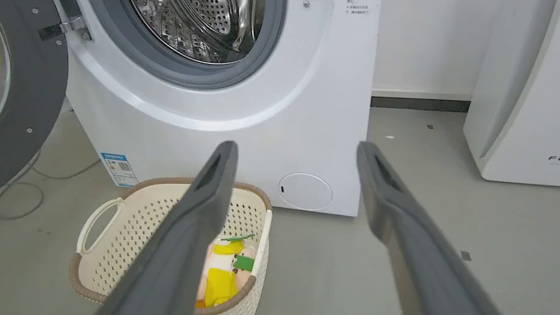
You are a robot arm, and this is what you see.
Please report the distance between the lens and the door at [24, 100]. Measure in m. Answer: 0.462 m, roughly.
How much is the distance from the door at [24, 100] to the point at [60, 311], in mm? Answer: Looks like 394 mm.
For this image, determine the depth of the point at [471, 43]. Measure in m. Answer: It's roughly 0.811 m from the lens.
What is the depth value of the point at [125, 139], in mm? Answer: 658 mm or so.
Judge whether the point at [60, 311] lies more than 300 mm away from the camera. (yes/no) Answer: Yes.
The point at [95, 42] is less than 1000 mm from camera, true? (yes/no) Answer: Yes.
